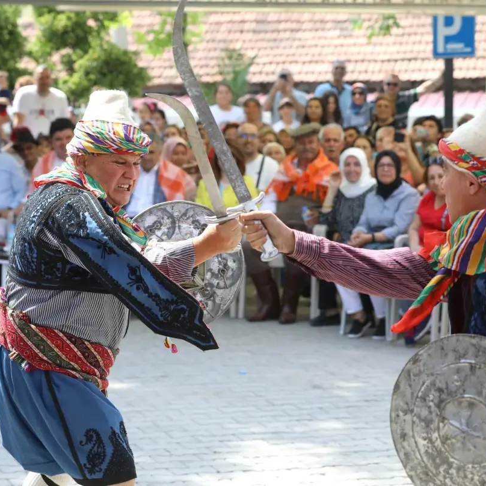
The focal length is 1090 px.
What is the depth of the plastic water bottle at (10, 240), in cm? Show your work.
Edges: (13, 223), (7, 252)
True size ≈ 27.7 cm
Size in the image = √((13 - 7)² + (252 - 223)²) = 30 px
Depth = focal length · true size / size in the image = 1090 · 27.7 / 30 = 1006.4 cm
